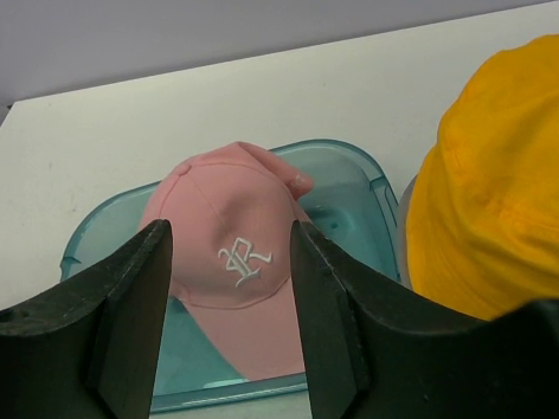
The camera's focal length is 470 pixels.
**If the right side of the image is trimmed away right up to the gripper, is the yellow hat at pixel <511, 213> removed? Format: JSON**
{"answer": "yes"}

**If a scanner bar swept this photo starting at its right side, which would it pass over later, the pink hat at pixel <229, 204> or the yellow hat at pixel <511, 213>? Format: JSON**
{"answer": "the pink hat"}

